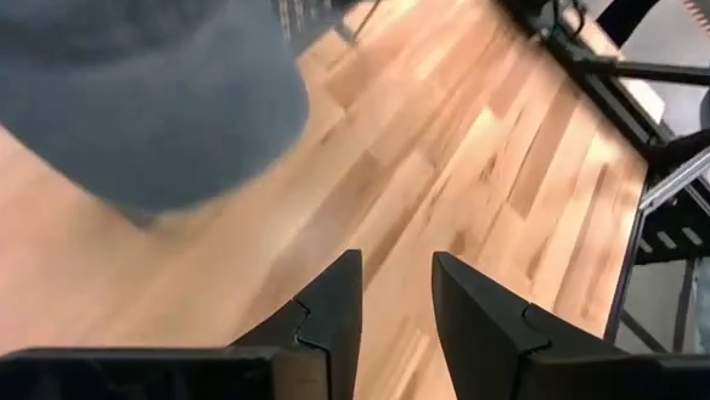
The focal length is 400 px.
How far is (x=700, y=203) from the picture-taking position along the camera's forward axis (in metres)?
0.70

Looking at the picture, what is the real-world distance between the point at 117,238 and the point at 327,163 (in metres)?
0.20

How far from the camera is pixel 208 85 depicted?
0.663 feet

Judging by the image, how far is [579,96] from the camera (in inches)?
26.29

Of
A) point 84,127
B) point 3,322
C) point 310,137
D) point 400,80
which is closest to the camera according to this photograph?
point 84,127

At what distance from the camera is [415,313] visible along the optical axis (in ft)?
1.34

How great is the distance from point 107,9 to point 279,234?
0.23 meters

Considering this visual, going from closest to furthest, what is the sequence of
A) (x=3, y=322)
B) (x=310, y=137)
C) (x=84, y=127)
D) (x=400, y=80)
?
(x=84, y=127)
(x=3, y=322)
(x=310, y=137)
(x=400, y=80)

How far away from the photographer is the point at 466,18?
591mm

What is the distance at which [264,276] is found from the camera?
1.159 feet

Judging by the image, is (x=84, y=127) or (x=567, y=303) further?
(x=567, y=303)

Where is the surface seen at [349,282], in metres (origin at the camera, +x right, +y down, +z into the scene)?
(-0.001, 0.017, 0.082)

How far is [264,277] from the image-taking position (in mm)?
353

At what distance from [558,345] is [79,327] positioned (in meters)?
0.33

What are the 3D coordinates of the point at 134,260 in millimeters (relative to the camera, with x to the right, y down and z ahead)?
(-175, 48, 313)

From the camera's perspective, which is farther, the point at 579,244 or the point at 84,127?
the point at 579,244

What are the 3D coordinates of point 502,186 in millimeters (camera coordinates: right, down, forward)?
(197, -18, 522)

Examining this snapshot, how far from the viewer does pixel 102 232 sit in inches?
12.17

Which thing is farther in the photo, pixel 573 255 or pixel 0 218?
pixel 573 255

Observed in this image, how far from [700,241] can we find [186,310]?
908 mm

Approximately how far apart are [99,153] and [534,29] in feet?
2.16

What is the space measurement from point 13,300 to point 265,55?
0.24m

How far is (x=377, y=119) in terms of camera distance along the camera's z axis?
1.515ft
